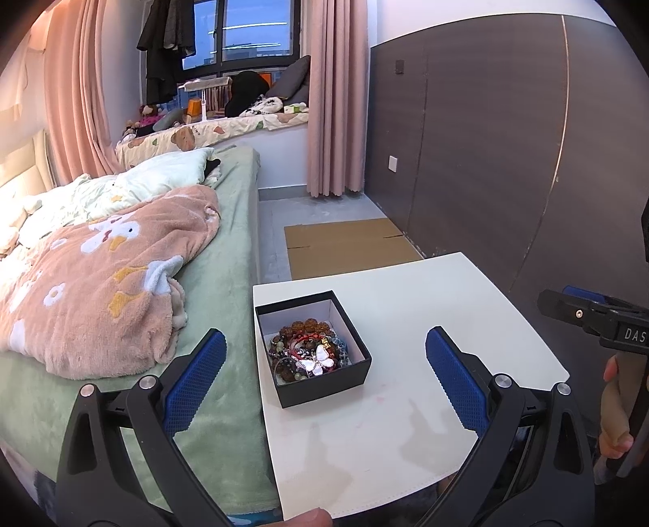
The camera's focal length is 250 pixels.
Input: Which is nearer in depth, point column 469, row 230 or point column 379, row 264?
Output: Point column 469, row 230.
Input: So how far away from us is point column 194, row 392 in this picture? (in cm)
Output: 7.3 cm.
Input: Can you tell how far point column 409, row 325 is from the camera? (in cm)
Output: 35.4 cm.
